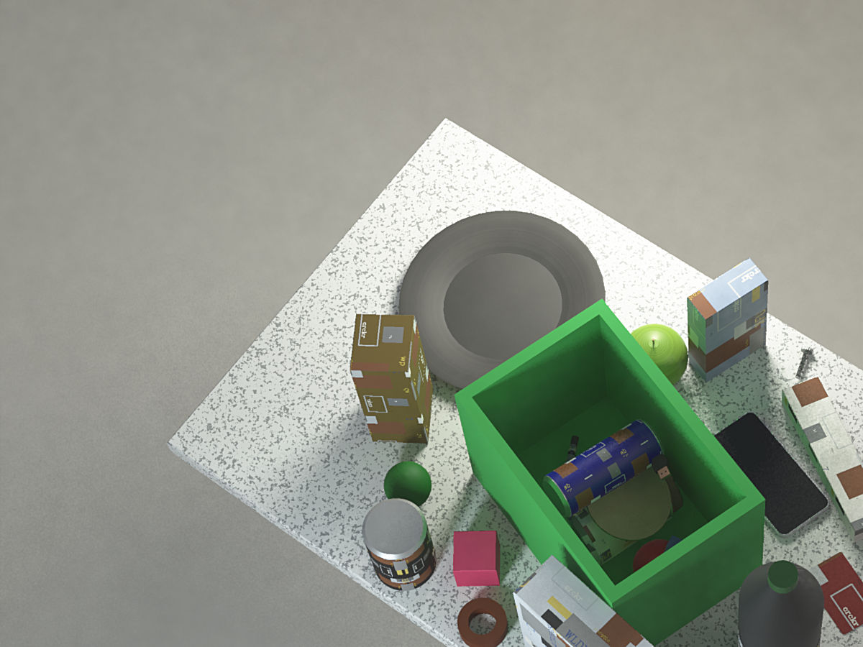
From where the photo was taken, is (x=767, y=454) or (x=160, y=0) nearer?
(x=767, y=454)

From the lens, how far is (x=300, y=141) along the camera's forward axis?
3.946 meters

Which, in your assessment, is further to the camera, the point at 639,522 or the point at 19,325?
the point at 19,325

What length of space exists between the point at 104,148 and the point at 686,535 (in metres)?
1.604

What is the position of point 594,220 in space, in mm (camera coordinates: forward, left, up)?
(2937, -203, 128)

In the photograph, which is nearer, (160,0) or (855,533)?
(855,533)

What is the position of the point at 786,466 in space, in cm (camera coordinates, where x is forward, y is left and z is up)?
(275.2, -41.4, -16.7)

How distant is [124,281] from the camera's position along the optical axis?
12.670ft

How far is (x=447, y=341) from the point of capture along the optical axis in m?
2.875

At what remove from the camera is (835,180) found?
3.802 meters

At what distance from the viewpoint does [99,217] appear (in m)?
3.922

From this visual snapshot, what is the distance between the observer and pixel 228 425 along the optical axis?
2864 millimetres

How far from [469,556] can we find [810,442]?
0.417 m

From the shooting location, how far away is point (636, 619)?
8.415ft

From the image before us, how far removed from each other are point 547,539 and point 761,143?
141.4 centimetres

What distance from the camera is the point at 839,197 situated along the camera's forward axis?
12.426ft

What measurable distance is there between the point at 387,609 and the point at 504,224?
0.848 metres
